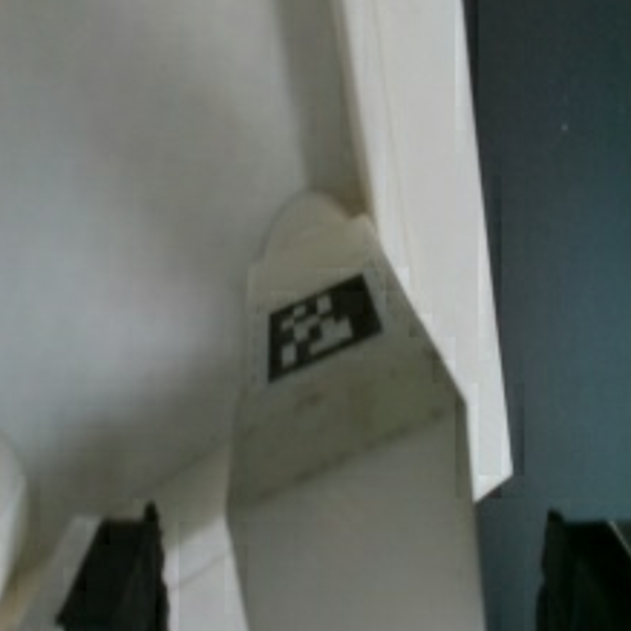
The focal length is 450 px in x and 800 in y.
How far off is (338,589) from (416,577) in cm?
1.1

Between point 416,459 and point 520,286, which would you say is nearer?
point 416,459

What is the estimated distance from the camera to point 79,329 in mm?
141

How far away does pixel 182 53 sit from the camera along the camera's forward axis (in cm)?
13.0

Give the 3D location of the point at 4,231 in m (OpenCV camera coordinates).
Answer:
(-0.090, -0.014, 0.133)

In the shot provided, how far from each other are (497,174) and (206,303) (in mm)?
97

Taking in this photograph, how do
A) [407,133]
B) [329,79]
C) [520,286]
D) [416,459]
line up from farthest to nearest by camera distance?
[520,286]
[329,79]
[407,133]
[416,459]

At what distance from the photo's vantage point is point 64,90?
129mm

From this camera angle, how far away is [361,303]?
0.089m

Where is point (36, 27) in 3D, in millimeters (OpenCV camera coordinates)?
(-76, -44, 125)

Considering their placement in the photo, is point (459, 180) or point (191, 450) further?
point (191, 450)

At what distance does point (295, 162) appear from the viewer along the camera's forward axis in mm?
139

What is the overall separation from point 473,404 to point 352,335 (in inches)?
2.55

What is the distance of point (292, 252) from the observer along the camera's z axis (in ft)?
0.407

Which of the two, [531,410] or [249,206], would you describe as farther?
[531,410]

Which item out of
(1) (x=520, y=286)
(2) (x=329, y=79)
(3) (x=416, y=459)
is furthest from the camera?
(1) (x=520, y=286)

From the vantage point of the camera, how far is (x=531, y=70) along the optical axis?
0.143 metres

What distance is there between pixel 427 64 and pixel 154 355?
0.095 meters

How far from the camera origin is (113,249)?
13.8cm

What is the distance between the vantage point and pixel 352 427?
2.50 inches

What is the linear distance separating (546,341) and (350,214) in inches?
3.08

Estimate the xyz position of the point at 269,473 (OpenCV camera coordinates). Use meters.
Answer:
(-0.006, 0.012, 0.062)

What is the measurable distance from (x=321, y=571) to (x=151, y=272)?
0.319ft
